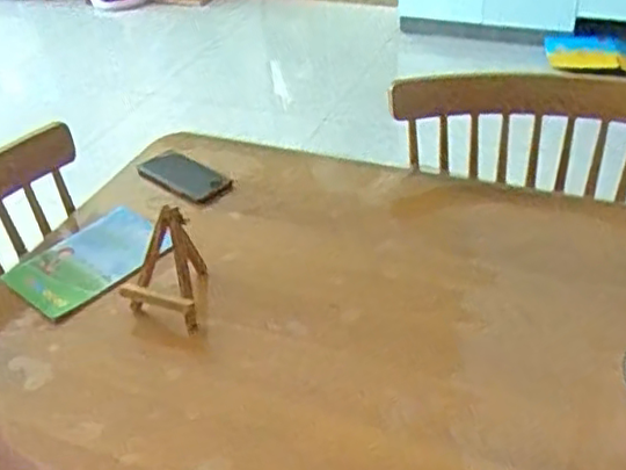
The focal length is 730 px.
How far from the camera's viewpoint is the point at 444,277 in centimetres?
97.6

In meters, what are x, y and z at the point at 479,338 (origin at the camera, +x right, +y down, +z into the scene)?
(0.201, 0.125, 0.889)

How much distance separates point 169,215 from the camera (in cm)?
88.8

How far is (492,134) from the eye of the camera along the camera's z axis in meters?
1.150

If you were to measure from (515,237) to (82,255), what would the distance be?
61.7 centimetres

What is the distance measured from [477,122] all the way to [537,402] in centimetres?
49.6

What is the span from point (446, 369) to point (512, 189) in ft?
1.391

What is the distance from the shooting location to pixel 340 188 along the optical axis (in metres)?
1.163

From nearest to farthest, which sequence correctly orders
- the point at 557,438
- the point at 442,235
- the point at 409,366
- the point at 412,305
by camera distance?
the point at 557,438 < the point at 409,366 < the point at 412,305 < the point at 442,235

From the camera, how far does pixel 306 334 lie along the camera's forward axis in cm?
90.1

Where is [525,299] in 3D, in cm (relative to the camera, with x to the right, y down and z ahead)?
(27.3, 8.3, 94.2)

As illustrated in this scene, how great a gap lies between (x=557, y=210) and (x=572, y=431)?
1.441 ft

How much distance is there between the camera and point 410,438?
29.79 inches

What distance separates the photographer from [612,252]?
3.339 ft

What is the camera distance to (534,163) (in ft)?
3.780

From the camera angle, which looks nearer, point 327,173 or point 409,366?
point 409,366

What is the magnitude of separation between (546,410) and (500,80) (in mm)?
573

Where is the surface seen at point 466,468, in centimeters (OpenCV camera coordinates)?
(15.1, 22.9, 72.2)

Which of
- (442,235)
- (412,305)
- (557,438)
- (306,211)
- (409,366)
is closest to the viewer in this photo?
(557,438)

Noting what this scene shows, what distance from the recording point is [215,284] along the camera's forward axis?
0.961 metres

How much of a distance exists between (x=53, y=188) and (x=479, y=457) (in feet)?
2.323

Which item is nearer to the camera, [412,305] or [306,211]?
[412,305]

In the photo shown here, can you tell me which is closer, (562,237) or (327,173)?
(562,237)
